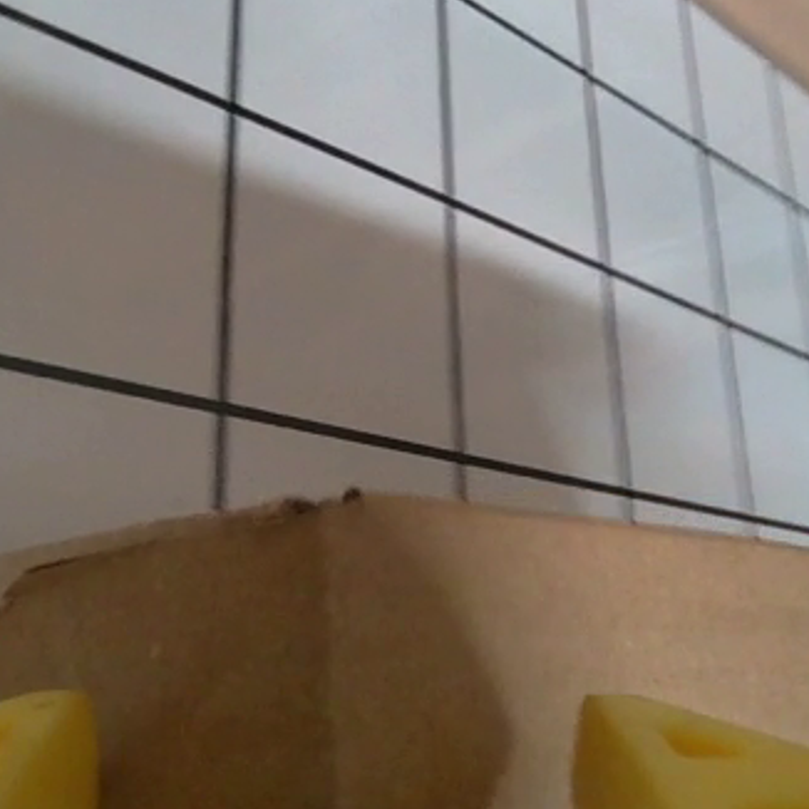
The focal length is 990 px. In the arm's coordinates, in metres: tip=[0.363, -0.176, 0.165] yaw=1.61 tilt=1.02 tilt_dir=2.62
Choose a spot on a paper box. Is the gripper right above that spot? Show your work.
Paper box: at (202, 601)
Going straight down, the gripper lands at: (335, 740)
Offset right in the picture ≈ -0.013 m
Offset up in the picture ≈ 0.013 m
Picture right, in the arm's axes = (cos(yaw), sin(yaw)) = (cos(1.61), sin(1.61)) = (-0.039, 0.999)
Picture up, in the arm's axes = (-sin(yaw), cos(yaw)) = (-0.999, -0.039)
Move = offset right × picture right + offset up × picture up = -0.013 × (-0.039, 0.999) + 0.013 × (-0.999, -0.039) = (-0.012, -0.013) m
New position = tip + move = (0.363, -0.176) + (-0.012, -0.013) = (0.351, -0.189) m
Distance to move = √((-0.012)² + (-0.013)²) = 0.018 m
Lined up (within 0.02 m)? 0.018 < 0.02, so yes
